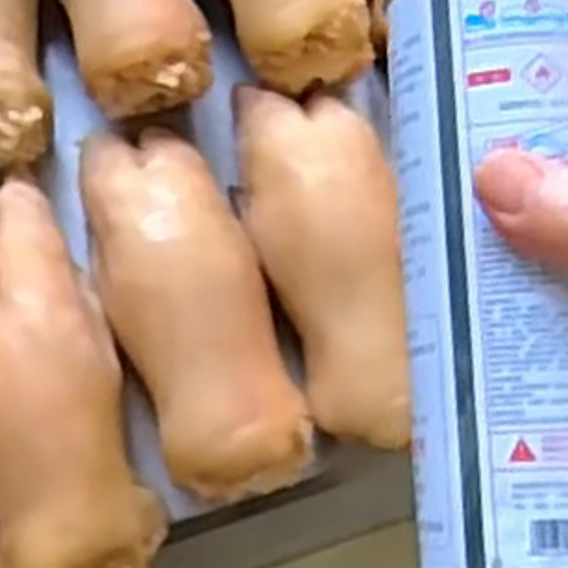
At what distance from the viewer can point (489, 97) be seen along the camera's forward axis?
1.129 feet

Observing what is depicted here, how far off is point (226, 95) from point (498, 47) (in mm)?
275

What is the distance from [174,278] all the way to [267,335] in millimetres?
44

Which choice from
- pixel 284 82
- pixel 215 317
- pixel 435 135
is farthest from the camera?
pixel 284 82

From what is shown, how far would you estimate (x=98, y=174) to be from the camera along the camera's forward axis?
560 mm

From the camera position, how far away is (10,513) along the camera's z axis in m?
0.51

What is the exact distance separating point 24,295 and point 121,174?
67 mm

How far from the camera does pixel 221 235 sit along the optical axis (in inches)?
20.76

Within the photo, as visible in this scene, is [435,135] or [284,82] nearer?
[435,135]

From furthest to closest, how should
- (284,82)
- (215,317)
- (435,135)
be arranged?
(284,82), (215,317), (435,135)

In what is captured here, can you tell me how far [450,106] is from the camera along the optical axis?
35.0 cm

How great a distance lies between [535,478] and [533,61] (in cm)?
10.1

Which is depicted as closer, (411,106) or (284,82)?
(411,106)

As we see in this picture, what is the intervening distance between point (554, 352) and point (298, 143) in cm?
24.4

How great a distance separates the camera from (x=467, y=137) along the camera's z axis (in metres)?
0.35

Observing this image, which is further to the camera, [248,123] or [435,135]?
[248,123]

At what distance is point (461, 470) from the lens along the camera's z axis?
1.112 feet

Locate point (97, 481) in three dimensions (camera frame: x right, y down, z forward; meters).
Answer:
(-0.068, 0.072, 0.510)

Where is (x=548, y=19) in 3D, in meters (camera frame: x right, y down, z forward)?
(0.066, -0.066, 0.346)

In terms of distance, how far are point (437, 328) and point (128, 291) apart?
0.21 meters

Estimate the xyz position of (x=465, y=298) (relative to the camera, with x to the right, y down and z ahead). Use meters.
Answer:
(0.044, 0.003, 0.342)

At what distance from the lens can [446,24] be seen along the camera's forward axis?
351 millimetres

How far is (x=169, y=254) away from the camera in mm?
521
